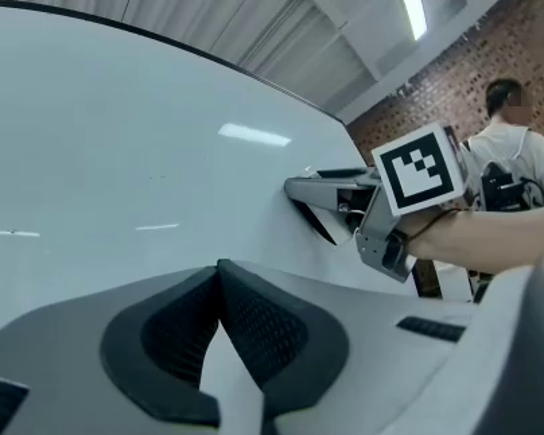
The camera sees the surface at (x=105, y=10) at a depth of 526 millimeters.
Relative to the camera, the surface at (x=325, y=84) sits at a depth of 2172 millimeters.
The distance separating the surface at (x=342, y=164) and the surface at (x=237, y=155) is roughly 370 millimeters.
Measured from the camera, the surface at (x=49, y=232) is 81 millimeters away.
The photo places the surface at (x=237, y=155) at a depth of 238 millimeters.
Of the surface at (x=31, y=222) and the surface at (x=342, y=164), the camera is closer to the surface at (x=31, y=222).
